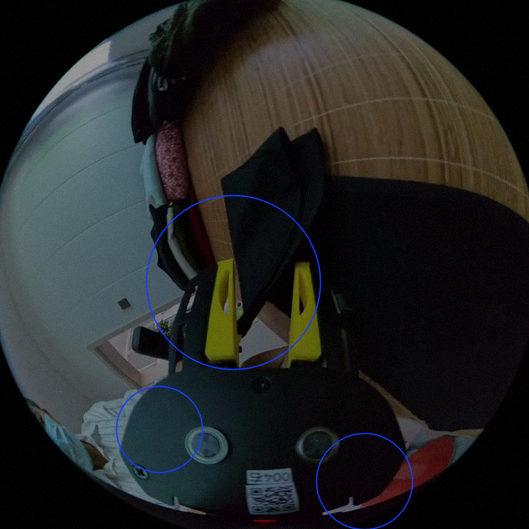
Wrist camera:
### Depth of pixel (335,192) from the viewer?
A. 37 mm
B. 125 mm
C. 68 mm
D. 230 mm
B.

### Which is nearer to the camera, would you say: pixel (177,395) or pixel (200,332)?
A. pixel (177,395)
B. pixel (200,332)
A.

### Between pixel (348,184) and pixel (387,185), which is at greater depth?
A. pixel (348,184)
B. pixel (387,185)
A.

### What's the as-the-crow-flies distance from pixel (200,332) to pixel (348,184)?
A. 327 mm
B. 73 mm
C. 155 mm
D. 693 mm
C.

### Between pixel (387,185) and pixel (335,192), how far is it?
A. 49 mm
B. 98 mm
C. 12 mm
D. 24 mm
A.

